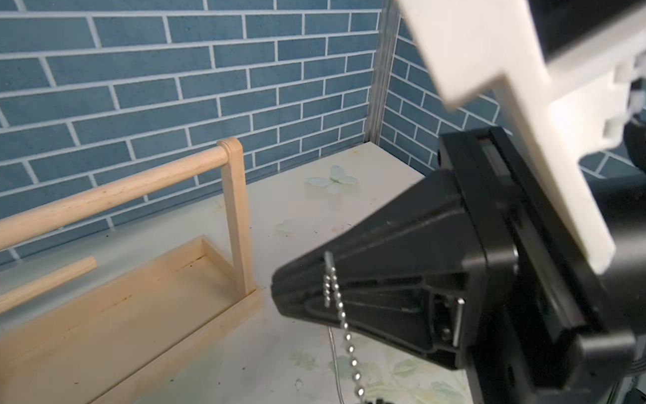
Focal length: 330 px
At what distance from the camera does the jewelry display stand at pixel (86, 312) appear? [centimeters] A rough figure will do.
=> Approximately 48 centimeters.
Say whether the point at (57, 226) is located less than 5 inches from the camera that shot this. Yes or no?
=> No.
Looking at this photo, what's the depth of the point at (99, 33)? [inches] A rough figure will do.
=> Approximately 20 inches.
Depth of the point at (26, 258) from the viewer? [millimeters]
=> Approximately 569 millimeters.
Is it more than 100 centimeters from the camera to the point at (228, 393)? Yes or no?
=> No.
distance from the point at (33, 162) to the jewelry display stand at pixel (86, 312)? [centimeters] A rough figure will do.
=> Approximately 21 centimeters.
